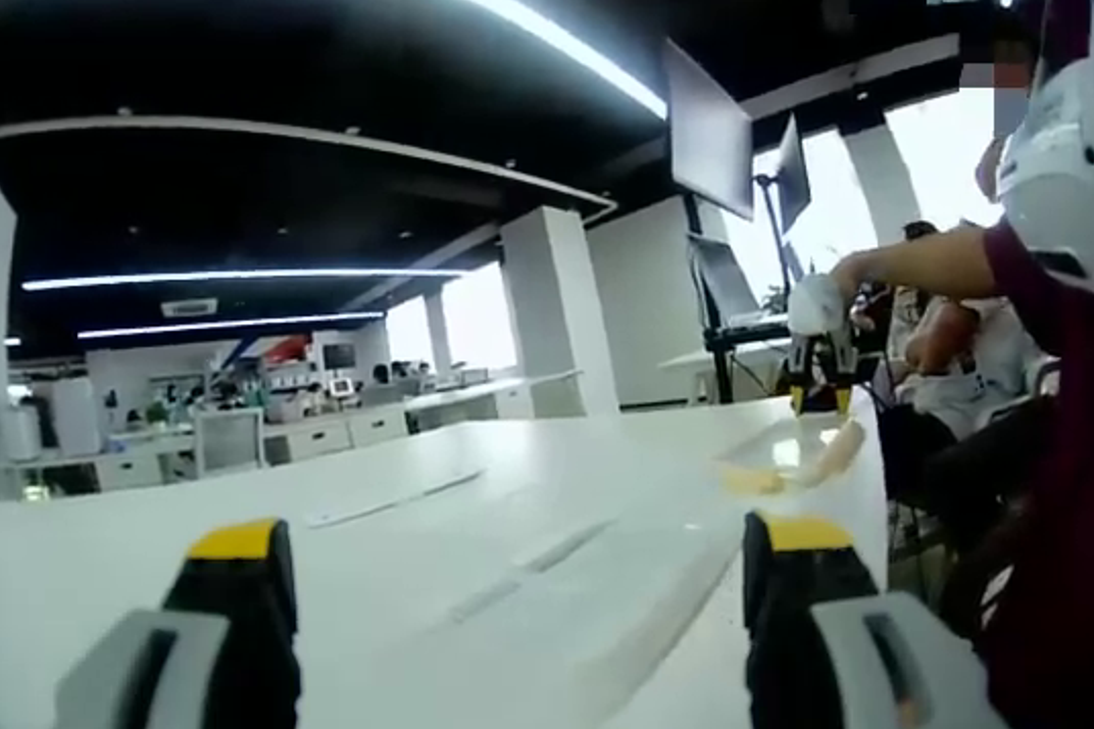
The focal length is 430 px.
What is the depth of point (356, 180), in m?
3.701
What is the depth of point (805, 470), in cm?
35.4
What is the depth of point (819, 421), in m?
0.493
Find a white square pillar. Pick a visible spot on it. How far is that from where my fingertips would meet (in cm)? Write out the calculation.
Where the fingertips would meet: pixel (503, 490), depth ≈ 12.4 cm
White square pillar: pixel (545, 244), depth ≈ 491.4 cm
Ahead = object depth - fingertip depth = 491.4 - 12.4 = 479.0 cm
Right of the fingertips ≈ 39.8 cm
Down from the fingertips ≈ -97.8 cm
Straight-line distance = √(ahead² + right² + down²) = √(479.0² + 39.8² + (-97.8)²) = 490.5 cm
